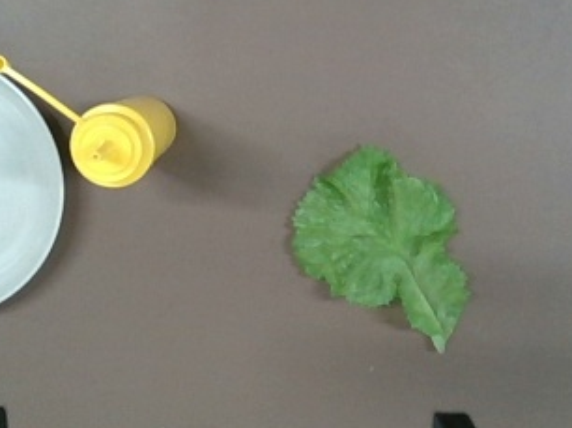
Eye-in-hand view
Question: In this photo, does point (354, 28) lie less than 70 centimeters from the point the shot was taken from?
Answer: yes

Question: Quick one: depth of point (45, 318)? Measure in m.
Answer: 0.568 meters

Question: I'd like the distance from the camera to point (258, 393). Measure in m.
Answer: 0.589 meters

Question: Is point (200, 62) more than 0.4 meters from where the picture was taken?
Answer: yes

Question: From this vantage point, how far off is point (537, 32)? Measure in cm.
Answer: 54.6 centimeters

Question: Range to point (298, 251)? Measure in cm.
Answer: 56.2 centimeters

